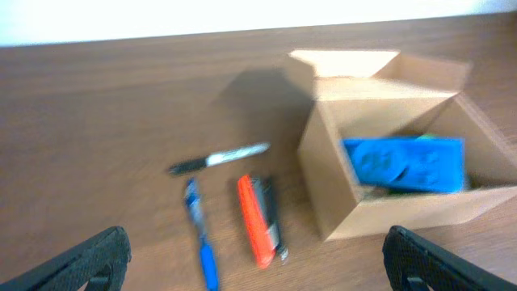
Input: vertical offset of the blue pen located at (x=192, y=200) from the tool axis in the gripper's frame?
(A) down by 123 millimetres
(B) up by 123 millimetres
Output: (A) down by 123 millimetres
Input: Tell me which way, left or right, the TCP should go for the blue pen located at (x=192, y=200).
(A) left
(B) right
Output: (A) left
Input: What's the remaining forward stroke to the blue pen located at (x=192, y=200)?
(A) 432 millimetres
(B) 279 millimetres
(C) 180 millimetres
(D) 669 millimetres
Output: (C) 180 millimetres
